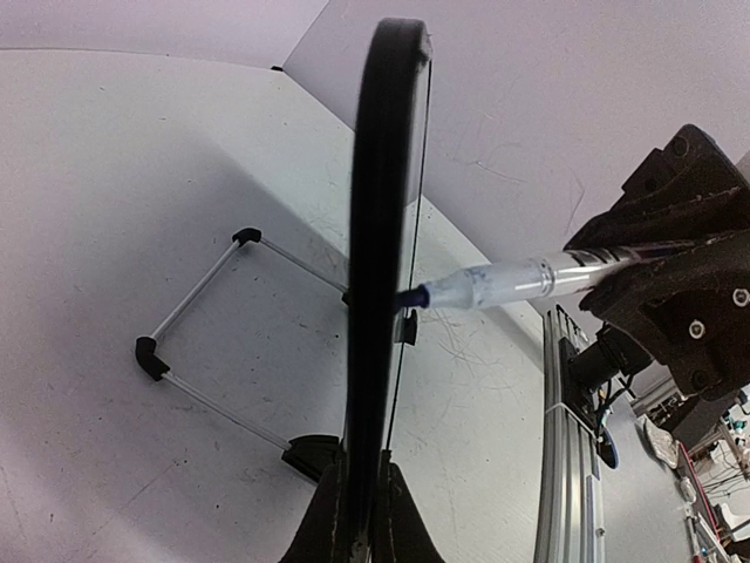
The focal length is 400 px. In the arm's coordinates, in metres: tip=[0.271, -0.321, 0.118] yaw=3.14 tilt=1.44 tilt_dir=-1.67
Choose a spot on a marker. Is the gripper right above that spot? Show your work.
Marker: pixel (566, 272)
Where the gripper would land: (218, 551)
Error right in the image ≈ 0.009 m
Error up in the image ≈ 0.022 m
Image right, in the arm's axes = (cos(yaw), sin(yaw)) = (cos(3.14), sin(3.14)) = (-1.000, 0.002)
Image up, in the arm's axes = (-sin(yaw), cos(yaw)) = (-0.002, -1.000)
Move = error right * image right + error up * image up = 0.009 * (-1.000, 0.002) + 0.022 * (-0.002, -1.000) = (-0.009, -0.022) m
New position = tip + move = (0.271, -0.321) + (-0.009, -0.022) = (0.262, -0.343) m
Length of the move = sqrt((-0.009)^2 + (-0.022)^2) = 0.024 m
Lined up (within 0.02 m)? 0.024 >= 0.02, so no
